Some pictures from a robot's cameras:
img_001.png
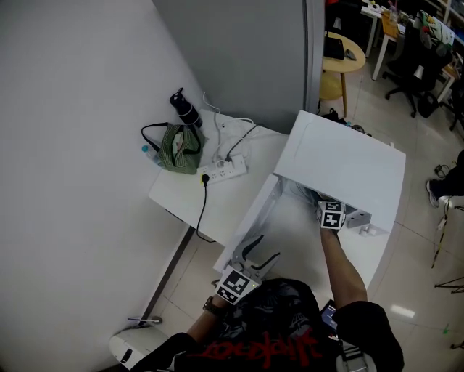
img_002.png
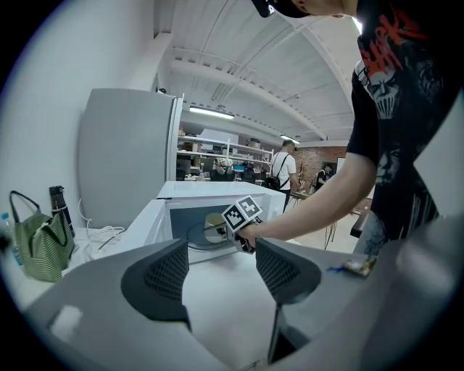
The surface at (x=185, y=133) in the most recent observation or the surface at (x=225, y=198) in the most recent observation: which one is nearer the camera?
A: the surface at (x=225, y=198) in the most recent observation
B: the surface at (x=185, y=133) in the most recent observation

A

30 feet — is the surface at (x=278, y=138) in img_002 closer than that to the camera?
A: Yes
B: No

A

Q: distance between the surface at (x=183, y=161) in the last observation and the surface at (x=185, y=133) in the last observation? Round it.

3 feet

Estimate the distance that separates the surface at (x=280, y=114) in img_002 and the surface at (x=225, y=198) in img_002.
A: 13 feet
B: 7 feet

A

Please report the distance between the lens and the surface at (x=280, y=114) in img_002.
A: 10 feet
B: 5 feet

A

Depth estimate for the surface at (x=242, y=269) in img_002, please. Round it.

1 foot

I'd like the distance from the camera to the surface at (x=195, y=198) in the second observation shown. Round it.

1 foot

